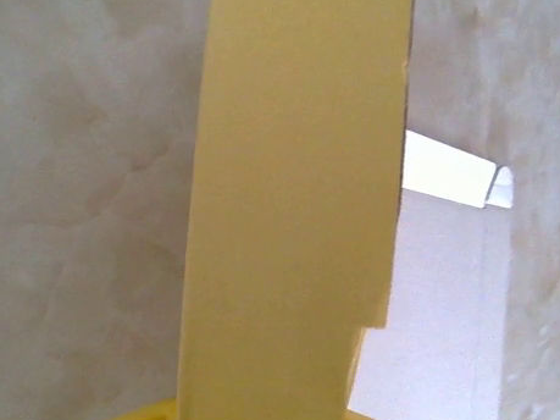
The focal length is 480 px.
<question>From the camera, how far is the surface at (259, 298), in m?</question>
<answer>0.061 m</answer>
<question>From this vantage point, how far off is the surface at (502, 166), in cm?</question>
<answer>32.3 cm</answer>
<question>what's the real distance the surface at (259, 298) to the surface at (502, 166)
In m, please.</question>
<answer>0.301 m</answer>
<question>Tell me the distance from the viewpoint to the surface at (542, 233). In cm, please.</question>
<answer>35.1 cm</answer>
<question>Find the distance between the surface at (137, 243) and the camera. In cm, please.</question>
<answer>18.0 cm</answer>
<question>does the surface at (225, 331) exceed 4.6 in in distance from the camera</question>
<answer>no</answer>
